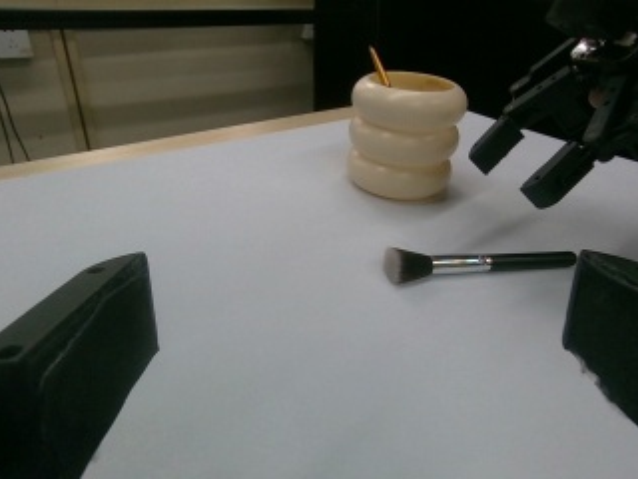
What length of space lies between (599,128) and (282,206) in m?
0.236

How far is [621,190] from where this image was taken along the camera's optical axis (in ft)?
1.485

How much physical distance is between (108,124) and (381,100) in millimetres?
1362

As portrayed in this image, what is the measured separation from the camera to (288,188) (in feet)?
1.339

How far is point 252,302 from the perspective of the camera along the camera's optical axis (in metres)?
0.268

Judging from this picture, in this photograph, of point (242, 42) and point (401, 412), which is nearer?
point (401, 412)

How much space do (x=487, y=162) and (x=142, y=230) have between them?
26.8 centimetres

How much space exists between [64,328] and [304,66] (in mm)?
1907

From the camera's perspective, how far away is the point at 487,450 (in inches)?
7.62

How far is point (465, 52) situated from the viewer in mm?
1137

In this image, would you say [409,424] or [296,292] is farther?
[296,292]

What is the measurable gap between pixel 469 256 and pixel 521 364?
9.0cm

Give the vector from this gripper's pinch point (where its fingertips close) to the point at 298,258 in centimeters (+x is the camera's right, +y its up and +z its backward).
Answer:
(-2.4, -0.7, -20.0)

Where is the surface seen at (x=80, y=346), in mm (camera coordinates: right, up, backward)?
(-38, -17, -68)

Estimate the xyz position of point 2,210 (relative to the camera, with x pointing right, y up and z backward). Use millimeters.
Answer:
(-254, 23, -341)

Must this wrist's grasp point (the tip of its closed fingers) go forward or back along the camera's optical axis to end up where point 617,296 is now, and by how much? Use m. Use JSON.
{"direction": "back", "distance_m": 0.033}

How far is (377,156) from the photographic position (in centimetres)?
38.3

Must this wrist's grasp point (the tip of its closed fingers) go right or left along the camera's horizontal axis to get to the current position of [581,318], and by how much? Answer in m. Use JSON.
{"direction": "right", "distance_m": 0.044}

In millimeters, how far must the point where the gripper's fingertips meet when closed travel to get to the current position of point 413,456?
121

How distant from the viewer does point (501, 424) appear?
205mm

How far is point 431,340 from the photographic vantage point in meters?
0.250

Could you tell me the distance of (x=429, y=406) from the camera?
21.1cm

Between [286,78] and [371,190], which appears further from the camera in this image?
[286,78]

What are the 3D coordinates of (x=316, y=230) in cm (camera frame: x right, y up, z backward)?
(-0.3, 0.7, -34.7)

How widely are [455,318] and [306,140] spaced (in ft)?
1.065

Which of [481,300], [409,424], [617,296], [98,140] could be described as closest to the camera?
[617,296]

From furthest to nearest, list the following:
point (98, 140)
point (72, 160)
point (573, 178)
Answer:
1. point (98, 140)
2. point (72, 160)
3. point (573, 178)
